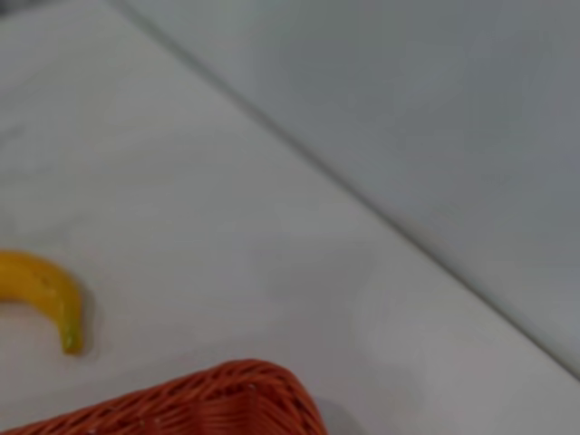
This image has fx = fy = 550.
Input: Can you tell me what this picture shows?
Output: A slightly blurry view of a pale surface with a yellow banana at the left edge and part of a red woven basket at the bottom.
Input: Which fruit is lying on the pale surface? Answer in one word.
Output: Banana
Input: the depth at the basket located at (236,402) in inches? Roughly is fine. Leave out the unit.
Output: 12
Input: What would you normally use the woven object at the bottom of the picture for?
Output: It is normally used for holding or carrying things.
